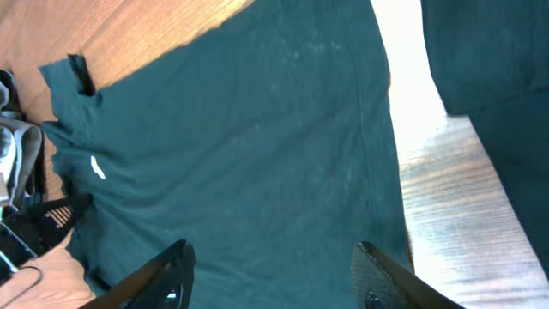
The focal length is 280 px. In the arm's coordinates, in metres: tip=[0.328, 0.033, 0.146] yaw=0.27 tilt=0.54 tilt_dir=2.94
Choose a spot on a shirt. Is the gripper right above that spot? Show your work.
Shirt: at (258, 147)
Spot straight below the gripper: (362, 164)
Offset right in the picture ≈ -0.101 m
Offset up in the picture ≈ 0.005 m
Picture right, in the arm's axes = (cos(yaw), sin(yaw)) = (cos(0.27), sin(0.27)) = (0.964, 0.267)
Picture up, in the arm's axes = (-sin(yaw), cos(yaw)) = (-0.267, 0.964)
Move = offset right × picture right + offset up × picture up = -0.101 × (0.964, 0.267) + 0.005 × (-0.267, 0.964) = (-0.099, -0.022) m
New position = tip + move = (0.328, 0.033) + (-0.099, -0.022) = (0.229, 0.011) m
Length of the move = √((-0.099)² + (-0.022)²) = 0.101 m
Lined up (within 0.02 m)? 0.101 ≥ 0.02, so no
